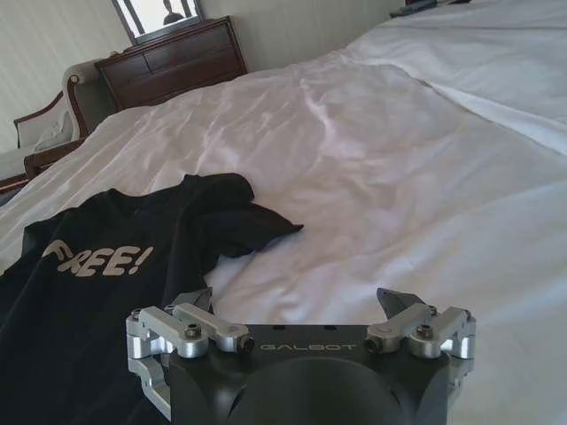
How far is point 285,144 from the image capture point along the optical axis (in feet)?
2.18

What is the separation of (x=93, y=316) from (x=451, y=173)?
0.45m

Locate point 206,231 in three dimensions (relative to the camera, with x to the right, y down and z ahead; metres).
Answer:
(-0.092, 0.020, 0.443)

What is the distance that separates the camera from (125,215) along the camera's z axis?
0.62 metres

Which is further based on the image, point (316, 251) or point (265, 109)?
point (265, 109)

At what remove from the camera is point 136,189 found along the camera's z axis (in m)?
0.70

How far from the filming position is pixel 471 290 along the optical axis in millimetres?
289

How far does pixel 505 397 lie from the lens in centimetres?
21.7

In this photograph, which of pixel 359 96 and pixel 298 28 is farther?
pixel 298 28

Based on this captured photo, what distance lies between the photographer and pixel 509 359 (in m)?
0.23

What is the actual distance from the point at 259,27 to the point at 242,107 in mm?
2494

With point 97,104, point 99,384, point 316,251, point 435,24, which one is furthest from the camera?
point 97,104

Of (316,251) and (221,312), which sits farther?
(316,251)

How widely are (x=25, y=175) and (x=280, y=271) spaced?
3236 mm

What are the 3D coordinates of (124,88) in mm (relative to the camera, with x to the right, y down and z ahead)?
(-1275, -1045, 2836)

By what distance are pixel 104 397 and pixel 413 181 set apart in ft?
1.31

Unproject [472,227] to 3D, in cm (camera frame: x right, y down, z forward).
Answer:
(19.2, 1.1, 34.2)

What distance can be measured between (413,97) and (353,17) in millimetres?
2959

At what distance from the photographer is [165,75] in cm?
281.6

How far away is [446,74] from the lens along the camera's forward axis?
2.160 feet

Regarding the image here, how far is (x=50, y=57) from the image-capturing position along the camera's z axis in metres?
3.08

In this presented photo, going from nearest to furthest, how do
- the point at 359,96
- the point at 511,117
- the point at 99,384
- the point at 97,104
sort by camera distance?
1. the point at 99,384
2. the point at 511,117
3. the point at 359,96
4. the point at 97,104

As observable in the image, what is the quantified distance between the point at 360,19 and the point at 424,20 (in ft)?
7.91
